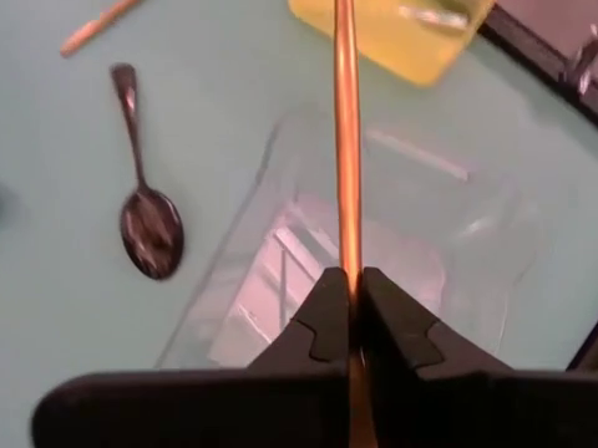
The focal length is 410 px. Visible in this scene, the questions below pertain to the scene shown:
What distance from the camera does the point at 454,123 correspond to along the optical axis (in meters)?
0.372

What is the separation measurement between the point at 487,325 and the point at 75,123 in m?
0.374

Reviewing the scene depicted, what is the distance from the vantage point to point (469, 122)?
0.373 metres

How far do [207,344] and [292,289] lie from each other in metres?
0.072

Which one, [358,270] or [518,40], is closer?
[358,270]

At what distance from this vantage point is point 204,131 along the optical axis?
1.155 ft

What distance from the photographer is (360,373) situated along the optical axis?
92 millimetres

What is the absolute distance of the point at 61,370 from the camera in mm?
281

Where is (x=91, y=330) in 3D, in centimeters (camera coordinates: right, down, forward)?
(-14.6, 7.5, 29.1)

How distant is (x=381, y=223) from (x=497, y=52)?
0.236 metres

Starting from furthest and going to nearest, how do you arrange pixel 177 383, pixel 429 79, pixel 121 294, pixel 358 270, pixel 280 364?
pixel 429 79
pixel 121 294
pixel 358 270
pixel 280 364
pixel 177 383

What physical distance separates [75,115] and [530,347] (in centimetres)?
41.4

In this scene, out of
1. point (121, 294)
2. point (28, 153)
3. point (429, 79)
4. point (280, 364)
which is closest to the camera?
point (280, 364)

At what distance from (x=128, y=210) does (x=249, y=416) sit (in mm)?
304

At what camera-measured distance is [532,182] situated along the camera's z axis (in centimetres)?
35.4

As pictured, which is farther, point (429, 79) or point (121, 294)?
point (429, 79)

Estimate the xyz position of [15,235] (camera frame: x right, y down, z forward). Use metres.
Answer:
(-0.212, 0.009, 0.311)

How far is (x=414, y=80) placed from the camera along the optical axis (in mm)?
386

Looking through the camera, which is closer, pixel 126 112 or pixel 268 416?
pixel 268 416

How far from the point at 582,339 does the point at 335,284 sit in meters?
0.310

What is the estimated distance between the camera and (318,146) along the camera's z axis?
35.4 cm

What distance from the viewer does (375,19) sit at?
0.360m

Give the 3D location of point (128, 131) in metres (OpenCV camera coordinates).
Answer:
(-0.141, -0.077, 0.343)
